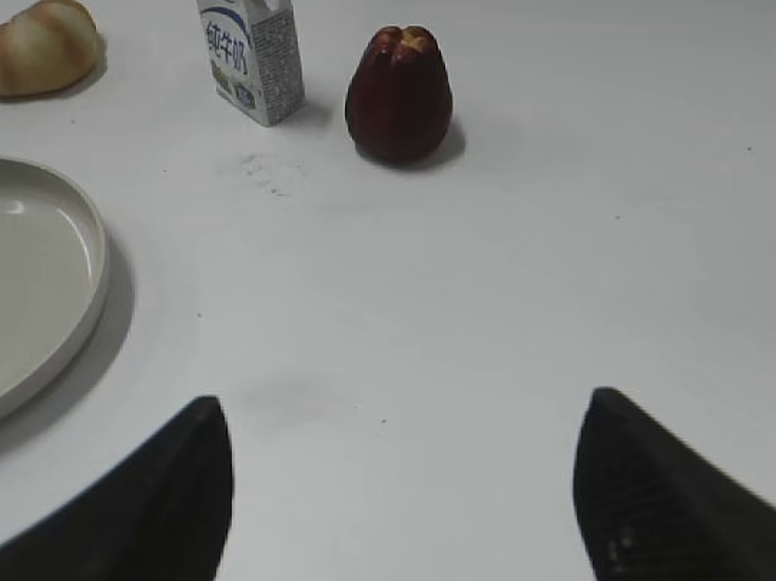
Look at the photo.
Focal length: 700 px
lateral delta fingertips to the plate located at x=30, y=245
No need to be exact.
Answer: 23 cm to the left
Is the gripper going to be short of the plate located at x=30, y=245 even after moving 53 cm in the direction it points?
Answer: no
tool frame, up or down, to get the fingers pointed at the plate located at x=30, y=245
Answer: down
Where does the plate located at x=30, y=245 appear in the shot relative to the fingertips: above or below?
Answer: above
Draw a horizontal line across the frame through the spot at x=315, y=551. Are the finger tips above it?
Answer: yes
